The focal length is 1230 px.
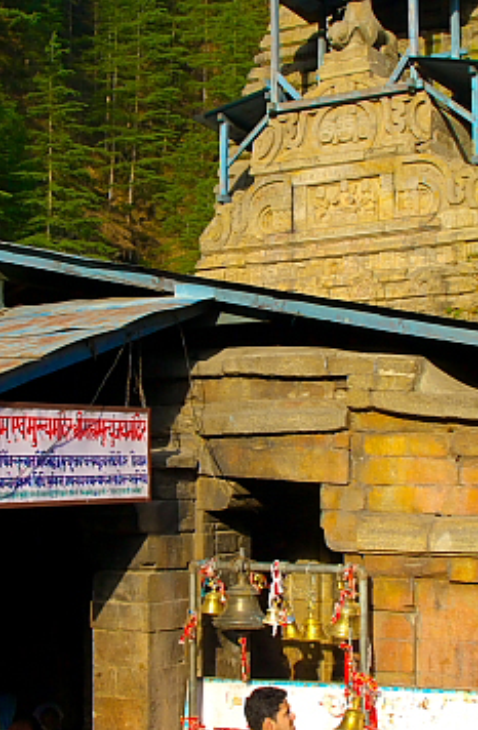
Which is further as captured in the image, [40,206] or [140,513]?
[40,206]

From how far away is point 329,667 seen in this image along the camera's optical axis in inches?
460

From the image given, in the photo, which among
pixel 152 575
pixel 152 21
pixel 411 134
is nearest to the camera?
pixel 152 575

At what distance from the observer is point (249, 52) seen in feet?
115

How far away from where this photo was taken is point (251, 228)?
1987cm

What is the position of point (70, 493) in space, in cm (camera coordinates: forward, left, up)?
(862, 118, -89)

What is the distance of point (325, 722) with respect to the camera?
29.6 ft

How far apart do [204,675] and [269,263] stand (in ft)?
33.1

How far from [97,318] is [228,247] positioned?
434 inches

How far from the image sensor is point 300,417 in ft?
31.9

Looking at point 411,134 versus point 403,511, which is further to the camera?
point 411,134

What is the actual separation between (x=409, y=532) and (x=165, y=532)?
1917 millimetres

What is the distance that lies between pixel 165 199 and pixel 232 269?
1426 cm

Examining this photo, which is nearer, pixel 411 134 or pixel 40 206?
pixel 411 134

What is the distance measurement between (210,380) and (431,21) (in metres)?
13.0

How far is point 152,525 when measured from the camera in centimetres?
959

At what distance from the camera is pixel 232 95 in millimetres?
34278

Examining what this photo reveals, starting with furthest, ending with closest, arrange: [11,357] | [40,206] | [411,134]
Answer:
[40,206]
[411,134]
[11,357]

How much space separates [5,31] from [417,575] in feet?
84.5

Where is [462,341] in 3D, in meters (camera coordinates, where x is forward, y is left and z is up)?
(8.99, -1.63, 0.17)

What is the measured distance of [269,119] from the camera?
2038 cm

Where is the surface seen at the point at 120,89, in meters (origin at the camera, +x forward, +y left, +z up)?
(34.24, 3.32, 7.69)

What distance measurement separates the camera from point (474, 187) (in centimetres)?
1778
